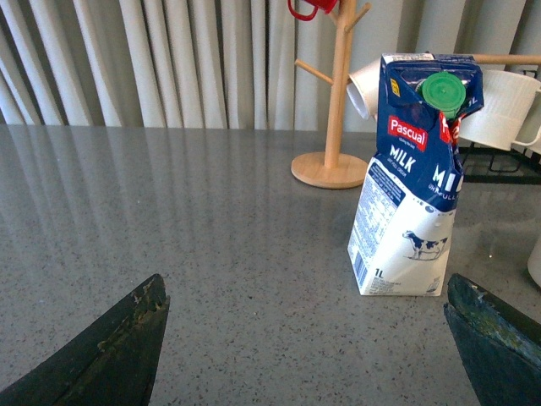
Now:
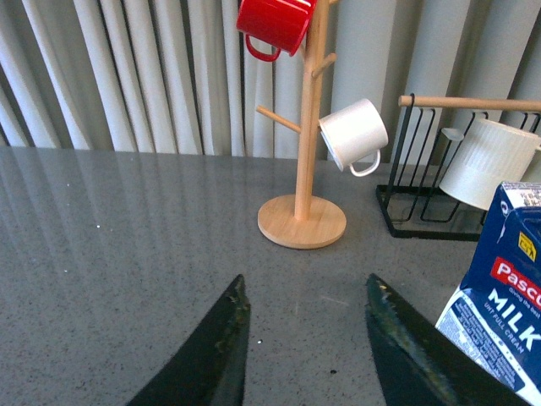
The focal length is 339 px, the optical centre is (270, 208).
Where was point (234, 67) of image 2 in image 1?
[260, 42]
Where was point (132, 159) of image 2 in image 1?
[162, 132]
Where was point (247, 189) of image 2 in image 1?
[275, 151]
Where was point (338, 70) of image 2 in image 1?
[353, 44]
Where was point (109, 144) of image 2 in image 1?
[139, 121]
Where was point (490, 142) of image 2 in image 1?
[497, 86]
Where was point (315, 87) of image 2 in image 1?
[346, 41]
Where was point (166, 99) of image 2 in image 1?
[196, 75]
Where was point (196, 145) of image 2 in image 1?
[222, 120]
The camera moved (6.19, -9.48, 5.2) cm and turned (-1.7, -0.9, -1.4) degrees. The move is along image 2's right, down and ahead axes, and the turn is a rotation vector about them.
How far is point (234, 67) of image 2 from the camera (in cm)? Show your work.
Match in image 1: (260, 42)
Lens distortion: small
With the camera's turn undone = (260, 42) rotated by (1.7, 0.9, 1.4) degrees = (269, 29)
Shift in y = 29 - 67 = -38 px
Pixels from centre = 29 - 208 = -179 px
Depth = (focal length * move down - pixels from centre * move ahead) / shift = (339 * (-9.48) - (-179) * 5.2) / (-38) = (-3213.72 - (-930.8)) / (-38) = -2282.92 / (-38) = 60.1 cm
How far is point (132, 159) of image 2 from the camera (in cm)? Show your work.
Match in image 1: (162, 132)
Lens distortion: small
With the camera's turn undone = (162, 132) rotated by (1.7, 0.9, 1.4) degrees = (169, 119)
Shift in y = 119 - 159 = -40 px
Pixels from centre = 119 - 208 = -89 px
Depth = (focal length * move down - pixels from centre * move ahead) / shift = (339 * (-9.48) - (-89) * 5.2) / (-40) = (-3213.72 - (-462.8)) / (-40) = -2750.92 / (-40) = 68.8 cm
